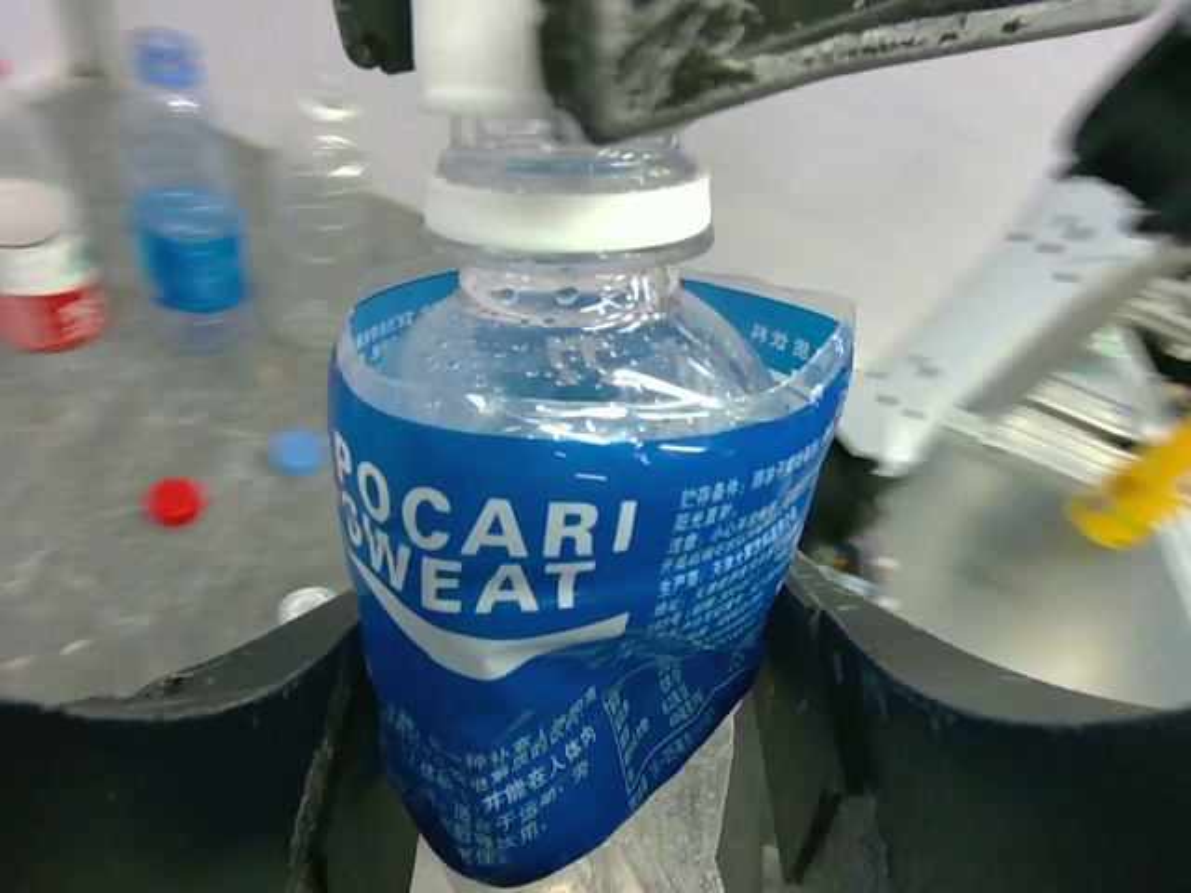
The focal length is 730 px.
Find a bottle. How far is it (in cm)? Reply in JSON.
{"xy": [183, 209], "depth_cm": 45.8}
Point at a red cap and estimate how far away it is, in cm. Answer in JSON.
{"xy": [175, 501], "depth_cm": 45.8}
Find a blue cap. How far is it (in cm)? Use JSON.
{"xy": [168, 64], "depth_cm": 40.1}
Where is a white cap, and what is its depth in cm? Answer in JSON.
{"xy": [477, 56], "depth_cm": 6.5}
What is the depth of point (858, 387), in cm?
47.0
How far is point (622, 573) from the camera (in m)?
0.081
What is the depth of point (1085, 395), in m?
0.923
